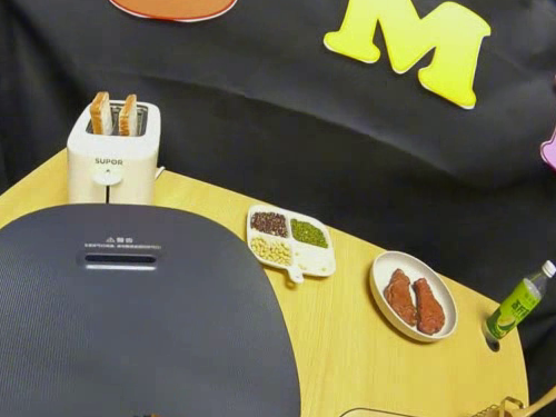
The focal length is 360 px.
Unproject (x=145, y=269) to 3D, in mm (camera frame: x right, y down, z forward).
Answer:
(-79, 41, 200)

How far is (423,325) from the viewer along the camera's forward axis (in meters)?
0.508

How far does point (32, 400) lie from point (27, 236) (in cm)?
12.3

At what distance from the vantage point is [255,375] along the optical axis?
6.66 inches

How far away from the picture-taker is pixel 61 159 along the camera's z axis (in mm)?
557

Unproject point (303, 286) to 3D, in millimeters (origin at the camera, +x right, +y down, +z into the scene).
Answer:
(39, 123, 501)

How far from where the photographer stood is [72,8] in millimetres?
531

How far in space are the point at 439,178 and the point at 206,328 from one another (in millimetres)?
703

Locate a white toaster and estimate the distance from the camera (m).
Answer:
(111,151), 0.364 m

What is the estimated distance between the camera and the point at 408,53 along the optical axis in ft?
2.015

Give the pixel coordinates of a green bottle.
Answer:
(517,301)

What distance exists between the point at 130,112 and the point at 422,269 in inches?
22.32

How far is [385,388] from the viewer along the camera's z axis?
1.309 ft

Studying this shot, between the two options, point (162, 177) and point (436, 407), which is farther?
point (162, 177)

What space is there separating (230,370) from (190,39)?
64.8 cm

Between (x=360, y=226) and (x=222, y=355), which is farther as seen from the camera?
(x=360, y=226)

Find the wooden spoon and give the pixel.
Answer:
(548, 397)

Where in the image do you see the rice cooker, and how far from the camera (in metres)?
(111, 335), 0.159 metres

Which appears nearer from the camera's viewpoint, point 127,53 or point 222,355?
point 222,355

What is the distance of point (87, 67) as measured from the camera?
1.995ft

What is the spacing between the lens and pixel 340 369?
15.73 inches
